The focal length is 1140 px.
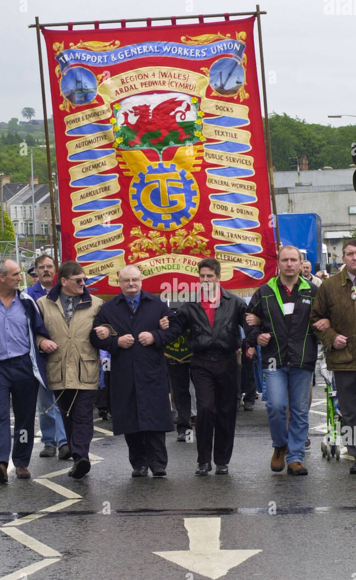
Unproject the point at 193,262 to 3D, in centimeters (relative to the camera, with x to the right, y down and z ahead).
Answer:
(17, -29, 1216)

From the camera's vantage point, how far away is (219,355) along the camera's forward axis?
965 centimetres

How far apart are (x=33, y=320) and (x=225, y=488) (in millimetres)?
2215

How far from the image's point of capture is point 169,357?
1178cm

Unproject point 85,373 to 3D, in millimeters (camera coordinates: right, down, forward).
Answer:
(-776, 708, 9572)

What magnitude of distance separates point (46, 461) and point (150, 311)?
1.94 meters

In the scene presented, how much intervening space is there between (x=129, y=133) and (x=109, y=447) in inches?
131

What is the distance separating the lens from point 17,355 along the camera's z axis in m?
9.54

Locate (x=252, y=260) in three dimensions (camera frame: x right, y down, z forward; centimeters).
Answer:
(80, -32, 1225)

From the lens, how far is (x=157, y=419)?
942 centimetres

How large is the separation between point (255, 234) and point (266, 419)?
223 cm

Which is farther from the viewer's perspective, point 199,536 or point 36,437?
point 36,437

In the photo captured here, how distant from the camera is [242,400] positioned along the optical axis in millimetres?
14141

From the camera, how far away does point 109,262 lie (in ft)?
40.3

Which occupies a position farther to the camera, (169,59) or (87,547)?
(169,59)

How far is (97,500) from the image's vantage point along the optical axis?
27.9 feet

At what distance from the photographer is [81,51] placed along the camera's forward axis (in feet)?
39.9

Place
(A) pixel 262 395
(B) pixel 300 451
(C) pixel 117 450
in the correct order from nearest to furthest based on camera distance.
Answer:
1. (B) pixel 300 451
2. (C) pixel 117 450
3. (A) pixel 262 395

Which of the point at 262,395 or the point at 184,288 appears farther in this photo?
the point at 262,395

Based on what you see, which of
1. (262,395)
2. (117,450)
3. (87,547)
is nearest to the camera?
(87,547)

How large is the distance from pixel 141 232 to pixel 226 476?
11.8 feet

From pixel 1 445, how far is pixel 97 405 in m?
3.96

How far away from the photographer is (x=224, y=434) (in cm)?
962
